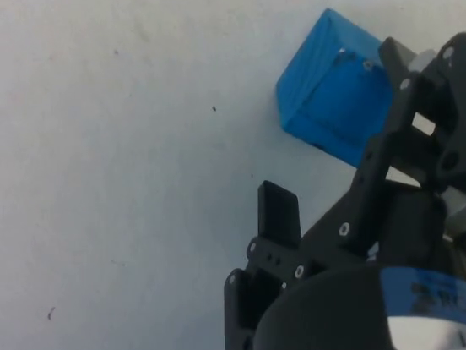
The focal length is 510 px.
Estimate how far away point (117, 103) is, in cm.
28.5
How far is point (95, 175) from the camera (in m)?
0.314
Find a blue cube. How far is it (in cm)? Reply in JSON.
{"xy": [334, 90], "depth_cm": 23.2}
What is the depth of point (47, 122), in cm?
28.9
